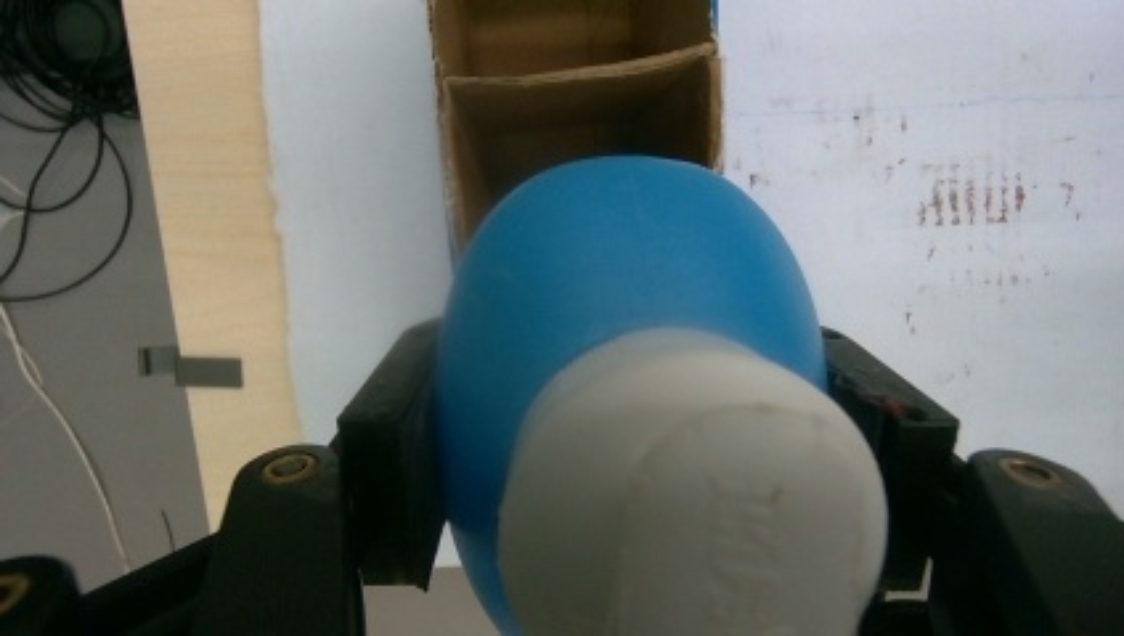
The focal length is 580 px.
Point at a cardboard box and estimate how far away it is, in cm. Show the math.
Pixel: (576, 80)
Edge pixels: (440, 126), (720, 101)
Size in pixels = √((720 − 440)² + (126 − 101)²) = 281 px
Physical size ≈ 9.8 cm
Depth = focal length × physical size / size in pixels = 580 × 9.8 / 281 = 20.2 cm
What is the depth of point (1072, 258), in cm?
39.6
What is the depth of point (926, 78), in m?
0.37
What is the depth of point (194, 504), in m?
1.07
